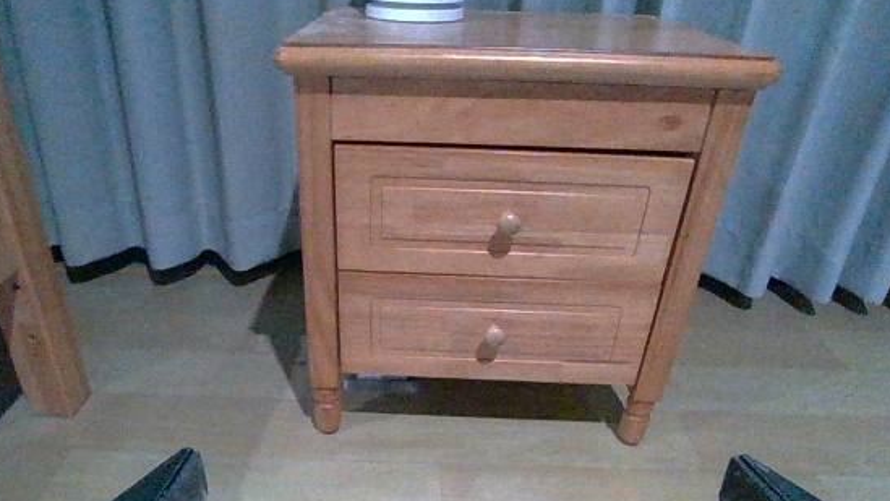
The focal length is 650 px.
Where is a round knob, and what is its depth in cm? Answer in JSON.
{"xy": [509, 226], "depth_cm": 67.4}
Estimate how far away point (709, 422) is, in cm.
90.3
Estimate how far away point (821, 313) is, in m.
1.17
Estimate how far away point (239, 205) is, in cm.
104.2
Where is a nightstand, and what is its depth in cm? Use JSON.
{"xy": [513, 174], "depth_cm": 64.9}
